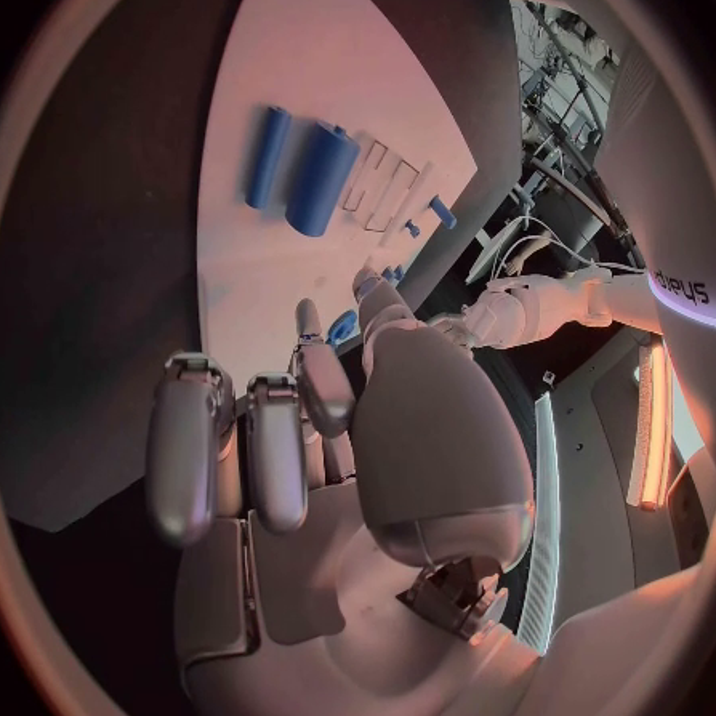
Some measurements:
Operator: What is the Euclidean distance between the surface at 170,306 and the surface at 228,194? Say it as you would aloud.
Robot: eight centimetres
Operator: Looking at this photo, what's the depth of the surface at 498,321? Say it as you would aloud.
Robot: thirty-two centimetres
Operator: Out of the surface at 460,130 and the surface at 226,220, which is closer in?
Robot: the surface at 226,220
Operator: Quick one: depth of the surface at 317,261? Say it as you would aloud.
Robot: twenty-two centimetres
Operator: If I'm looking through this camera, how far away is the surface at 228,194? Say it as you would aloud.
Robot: ten centimetres
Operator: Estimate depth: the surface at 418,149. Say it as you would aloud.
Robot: eighteen centimetres
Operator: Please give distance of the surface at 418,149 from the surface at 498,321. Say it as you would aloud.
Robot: twenty-six centimetres
